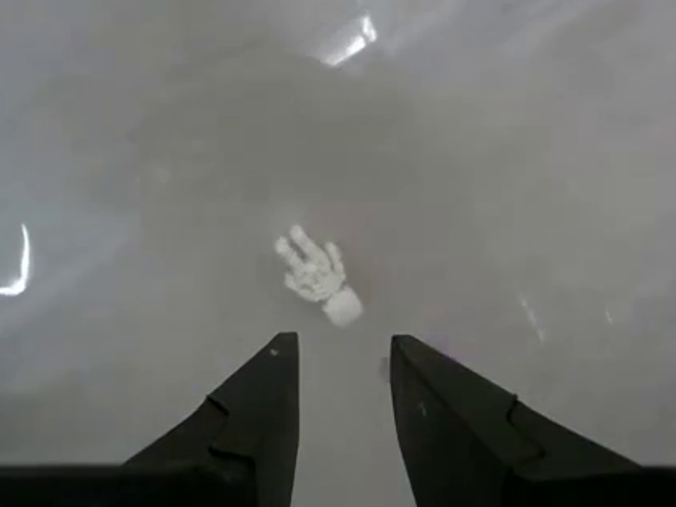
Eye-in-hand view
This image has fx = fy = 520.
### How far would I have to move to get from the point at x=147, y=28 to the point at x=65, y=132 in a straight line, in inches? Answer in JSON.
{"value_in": 1.4}

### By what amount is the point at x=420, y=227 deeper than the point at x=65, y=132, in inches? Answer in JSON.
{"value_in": 1.2}

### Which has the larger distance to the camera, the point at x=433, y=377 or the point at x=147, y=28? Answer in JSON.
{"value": "point at x=147, y=28"}

